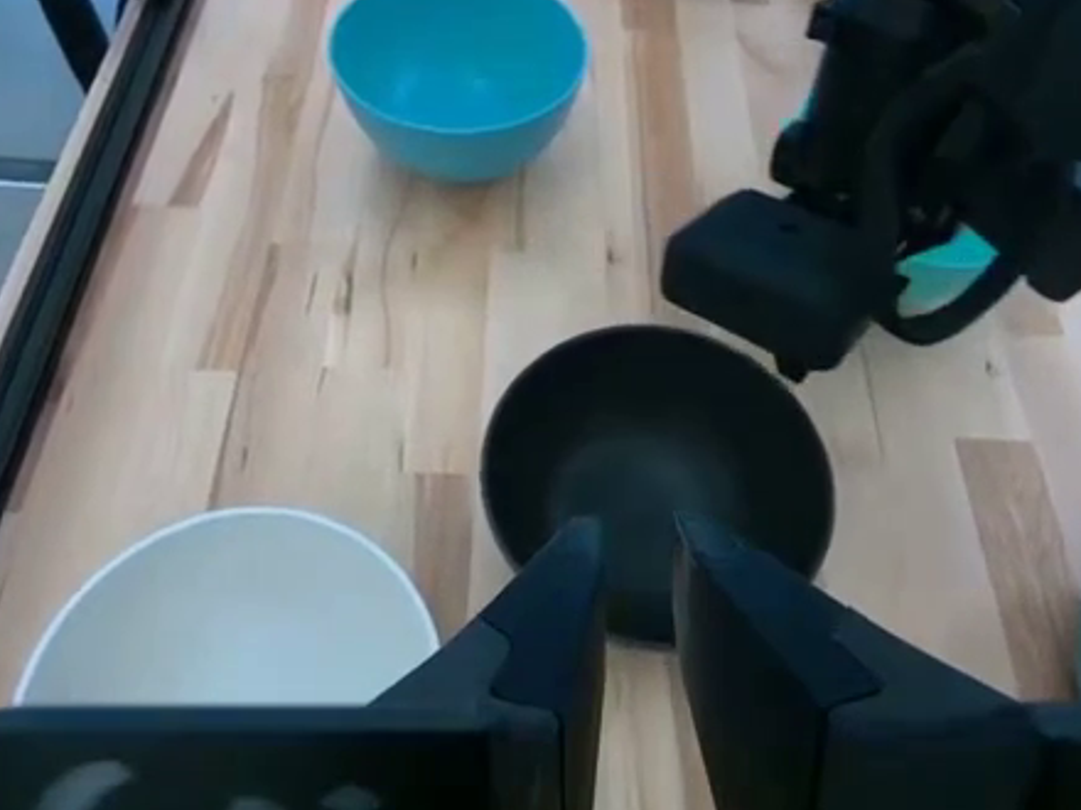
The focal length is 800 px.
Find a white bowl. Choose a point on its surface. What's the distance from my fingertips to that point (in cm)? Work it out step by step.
Where the fingertips would meet: pixel (634, 550), depth ≈ 11.0 cm
White bowl: pixel (254, 609), depth ≈ 34.3 cm
Forward = object depth - fingertip depth = 34.3 - 11.0 = 23.3 cm
Right of the fingertips ≈ -14.2 cm
Down from the fingertips ≈ 6.7 cm
Distance = sqrt(forward^2 + right^2 + down^2) = sqrt(23.3^2 + (-14.2)^2 + 6.7^2) = 28.1 cm
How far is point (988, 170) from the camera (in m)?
0.24
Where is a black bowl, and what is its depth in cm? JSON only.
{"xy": [647, 428], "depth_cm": 37.6}
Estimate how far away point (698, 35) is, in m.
0.60
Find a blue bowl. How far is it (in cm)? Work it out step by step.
Pixel: (458, 42)
Opposite edges: (335, 74), (583, 74)
Apparent span = 583 - 335 = 248 px
True span ≈ 14.5 cm
Distance from the camera = focal length * true span / apparent span = 800 * 14.5 / 248 = 46.8 cm
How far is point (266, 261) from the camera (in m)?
0.47
